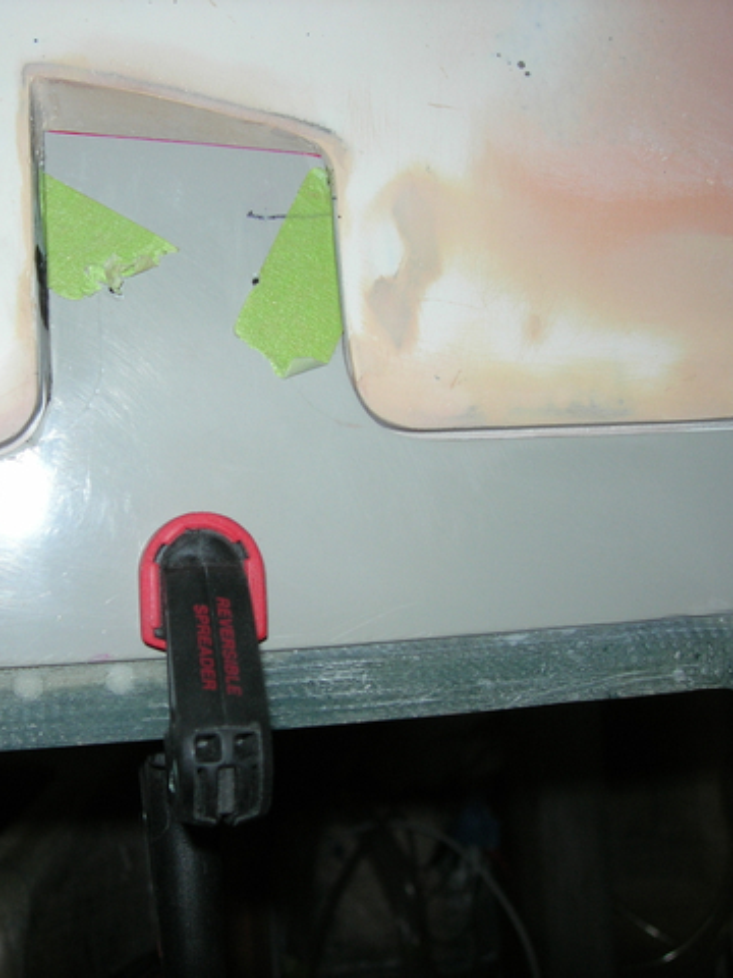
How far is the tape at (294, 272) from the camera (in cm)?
50.0
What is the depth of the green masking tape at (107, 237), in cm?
49.2
